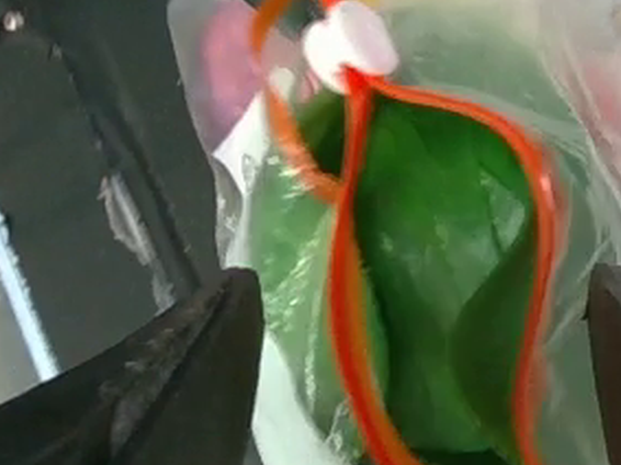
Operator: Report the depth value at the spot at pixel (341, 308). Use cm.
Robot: 17.0 centimetres
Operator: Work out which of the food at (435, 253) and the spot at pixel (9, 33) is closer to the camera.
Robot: The food at (435, 253)
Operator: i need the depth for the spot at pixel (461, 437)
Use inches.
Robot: 6.7 inches
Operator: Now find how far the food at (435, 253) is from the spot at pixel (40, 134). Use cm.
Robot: 32.1 centimetres
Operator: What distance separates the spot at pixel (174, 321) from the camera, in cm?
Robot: 12.1 centimetres
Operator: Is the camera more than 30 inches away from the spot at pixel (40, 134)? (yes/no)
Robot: No
